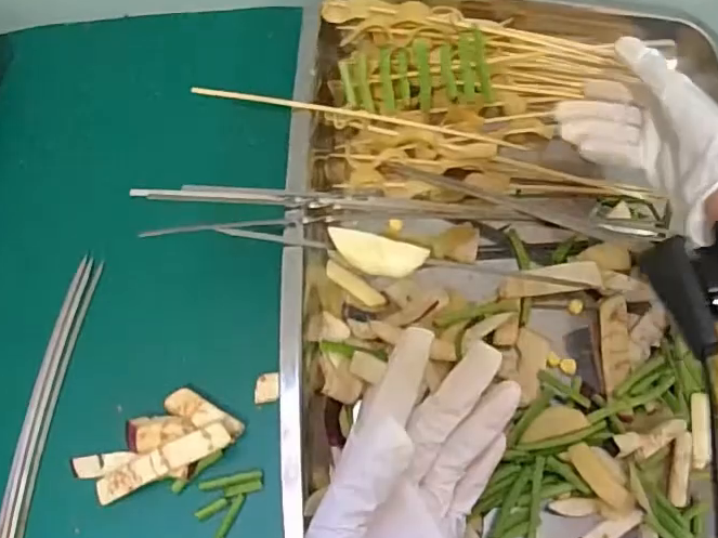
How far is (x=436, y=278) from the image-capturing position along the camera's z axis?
438mm

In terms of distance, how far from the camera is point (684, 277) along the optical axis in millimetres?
346

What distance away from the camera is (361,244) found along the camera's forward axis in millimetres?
398

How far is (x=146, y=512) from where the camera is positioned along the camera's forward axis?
1.220ft

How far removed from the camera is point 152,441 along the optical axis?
37.8cm
